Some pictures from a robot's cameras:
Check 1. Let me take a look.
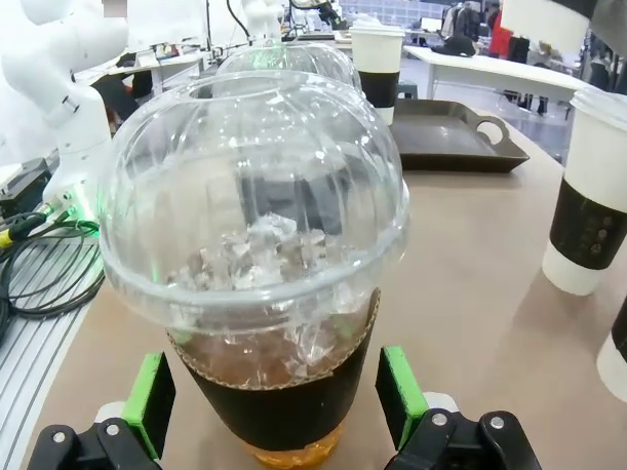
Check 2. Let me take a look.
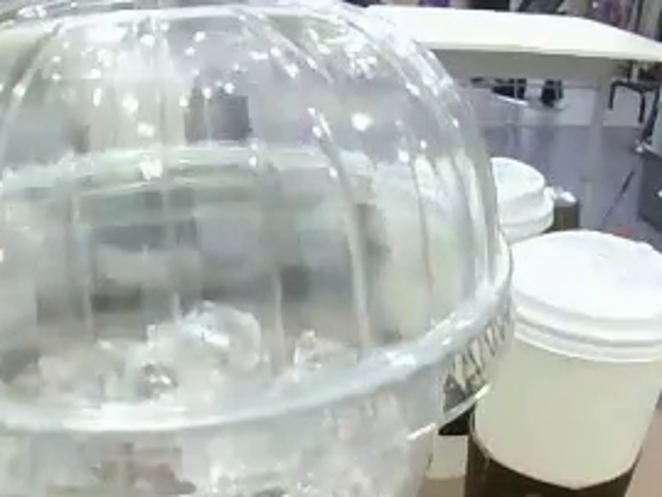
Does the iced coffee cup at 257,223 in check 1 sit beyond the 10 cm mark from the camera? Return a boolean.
false
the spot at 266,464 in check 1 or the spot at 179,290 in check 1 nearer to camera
spot at 179,290 in check 1
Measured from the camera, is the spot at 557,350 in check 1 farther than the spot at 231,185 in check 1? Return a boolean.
true
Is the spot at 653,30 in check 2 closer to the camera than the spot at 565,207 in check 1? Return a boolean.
false
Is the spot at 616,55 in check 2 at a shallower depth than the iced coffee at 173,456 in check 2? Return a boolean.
false
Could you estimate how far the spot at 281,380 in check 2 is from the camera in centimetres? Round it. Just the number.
8
